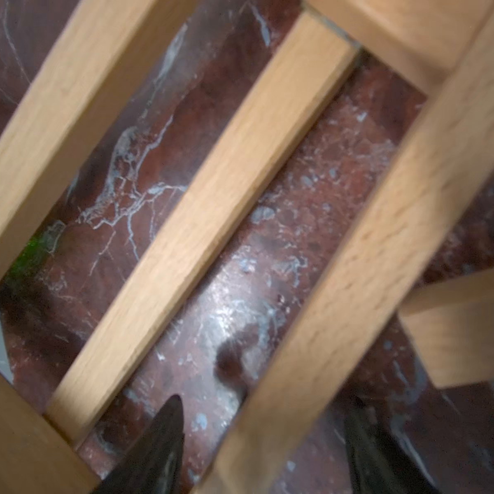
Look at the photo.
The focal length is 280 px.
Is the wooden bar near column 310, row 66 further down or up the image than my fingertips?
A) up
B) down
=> A
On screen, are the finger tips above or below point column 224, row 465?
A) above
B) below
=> A
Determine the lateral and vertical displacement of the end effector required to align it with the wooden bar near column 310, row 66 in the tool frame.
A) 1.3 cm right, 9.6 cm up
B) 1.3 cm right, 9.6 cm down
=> A
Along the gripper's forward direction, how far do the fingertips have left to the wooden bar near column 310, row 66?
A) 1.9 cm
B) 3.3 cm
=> B
